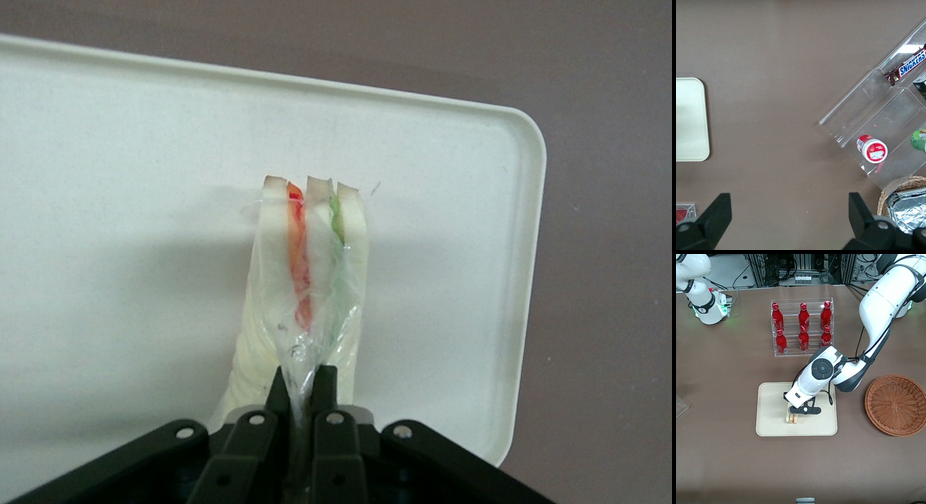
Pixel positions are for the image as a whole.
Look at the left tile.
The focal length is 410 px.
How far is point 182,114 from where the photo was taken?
0.700ft

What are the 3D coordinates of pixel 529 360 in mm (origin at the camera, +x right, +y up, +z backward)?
(149, -81, -317)

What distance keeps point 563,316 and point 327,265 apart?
0.818 ft

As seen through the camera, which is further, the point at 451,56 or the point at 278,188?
the point at 451,56

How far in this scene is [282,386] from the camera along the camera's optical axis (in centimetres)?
14.0

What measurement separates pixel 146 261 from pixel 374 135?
5.90 inches

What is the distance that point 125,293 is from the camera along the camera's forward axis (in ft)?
0.71

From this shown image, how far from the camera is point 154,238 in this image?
0.22 meters

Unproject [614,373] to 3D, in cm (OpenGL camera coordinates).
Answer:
(23.9, -10.0, -35.0)

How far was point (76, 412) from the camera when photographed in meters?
0.22

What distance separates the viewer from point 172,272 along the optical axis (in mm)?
223

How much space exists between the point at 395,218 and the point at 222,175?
109 millimetres

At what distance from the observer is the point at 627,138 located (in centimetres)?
31.6

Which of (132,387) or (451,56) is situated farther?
(451,56)

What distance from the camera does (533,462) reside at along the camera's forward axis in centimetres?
33.4

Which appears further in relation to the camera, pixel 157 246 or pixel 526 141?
pixel 526 141

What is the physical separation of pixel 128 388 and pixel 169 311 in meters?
0.05

